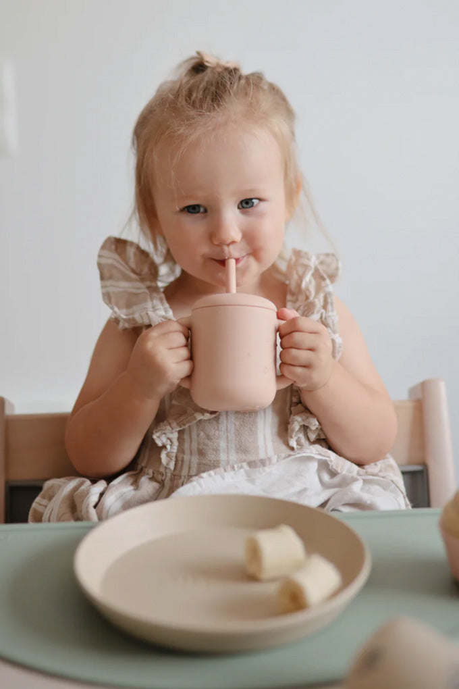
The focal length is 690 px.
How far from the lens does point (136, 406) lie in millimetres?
897

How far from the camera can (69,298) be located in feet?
6.36

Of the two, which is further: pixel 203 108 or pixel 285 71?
pixel 285 71

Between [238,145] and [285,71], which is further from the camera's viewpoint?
[285,71]

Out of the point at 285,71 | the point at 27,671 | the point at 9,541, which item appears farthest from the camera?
the point at 285,71

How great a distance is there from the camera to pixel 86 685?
0.39 meters

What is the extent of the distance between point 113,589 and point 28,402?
5.03 ft

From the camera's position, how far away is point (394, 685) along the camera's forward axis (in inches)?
11.4

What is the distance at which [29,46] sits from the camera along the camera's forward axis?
1.83 meters

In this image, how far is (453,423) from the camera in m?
1.97

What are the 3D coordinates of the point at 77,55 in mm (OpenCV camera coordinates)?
(-402, -767, 1833)

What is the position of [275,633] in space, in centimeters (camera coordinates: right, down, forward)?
(3, 16, 39)

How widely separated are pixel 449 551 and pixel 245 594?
14cm

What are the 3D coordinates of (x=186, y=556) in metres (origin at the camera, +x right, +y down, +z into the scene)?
(-0.03, 0.16, 0.52)

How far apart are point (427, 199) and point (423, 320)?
1.11 feet

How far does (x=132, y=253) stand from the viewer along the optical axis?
3.51 feet

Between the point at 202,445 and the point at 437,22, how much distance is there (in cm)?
149

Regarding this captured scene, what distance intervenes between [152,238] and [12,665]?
817 mm

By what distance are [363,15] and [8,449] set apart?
1506 mm

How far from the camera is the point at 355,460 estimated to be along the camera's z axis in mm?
967

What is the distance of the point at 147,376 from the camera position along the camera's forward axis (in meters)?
0.82

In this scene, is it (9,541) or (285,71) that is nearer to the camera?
(9,541)

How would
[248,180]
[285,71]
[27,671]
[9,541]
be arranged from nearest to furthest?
[27,671], [9,541], [248,180], [285,71]
